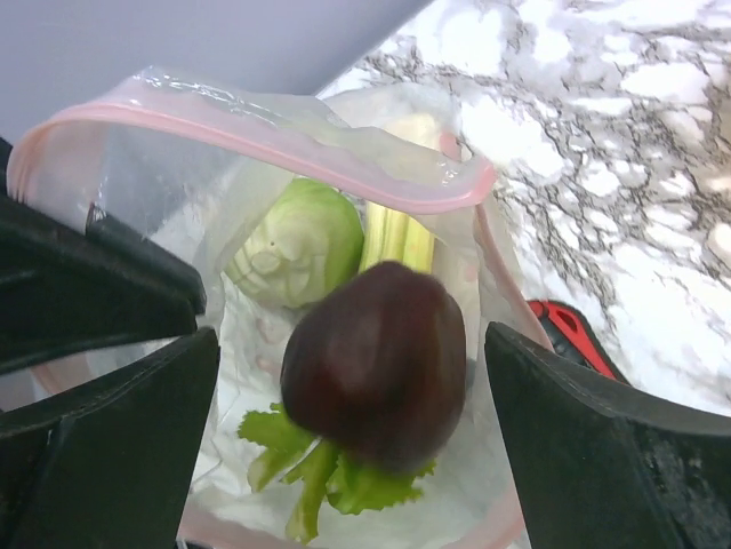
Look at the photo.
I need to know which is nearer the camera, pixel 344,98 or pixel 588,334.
Pixel 588,334.
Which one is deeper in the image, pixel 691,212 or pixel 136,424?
Pixel 691,212.
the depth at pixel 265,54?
47.6 cm.
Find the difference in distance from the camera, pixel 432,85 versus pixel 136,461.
32.5 cm.
